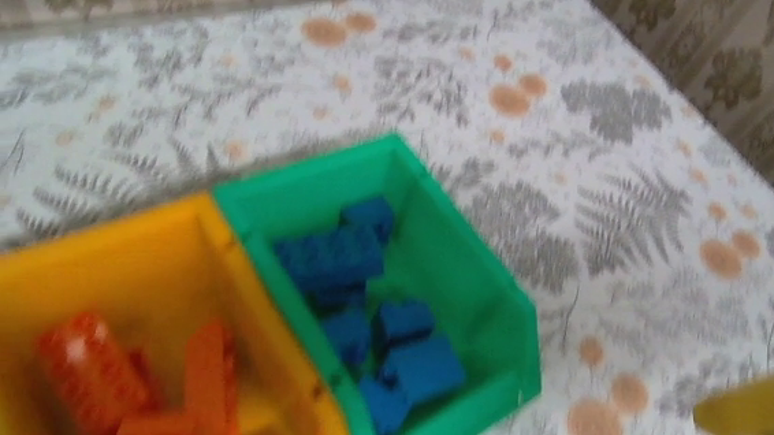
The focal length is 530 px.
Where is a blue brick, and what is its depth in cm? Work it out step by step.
Pixel: (346, 328)
Opposite edges: (341, 314), (361, 363)
Span in pixels = sqrt((361 - 341)^2 + (363 - 314)^2) = 53 px
Real span ≈ 3.1 cm
Depth = focal length * real span / span in pixels = 530 * 3.1 / 53 = 31.0 cm
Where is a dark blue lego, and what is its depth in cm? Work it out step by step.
Pixel: (374, 212)
Opposite edges: (353, 205), (393, 226)
Span in pixels = sqrt((393 - 353)^2 + (226 - 205)^2) = 45 px
Real span ≈ 3.0 cm
Depth = focal length * real span / span in pixels = 530 * 3.0 / 45 = 35.3 cm
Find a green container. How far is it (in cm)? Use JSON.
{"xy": [441, 264], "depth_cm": 34.0}
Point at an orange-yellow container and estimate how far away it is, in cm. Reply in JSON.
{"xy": [167, 268], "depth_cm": 28.6}
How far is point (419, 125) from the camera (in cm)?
45.5
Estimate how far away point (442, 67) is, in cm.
50.2
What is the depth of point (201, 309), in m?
0.318
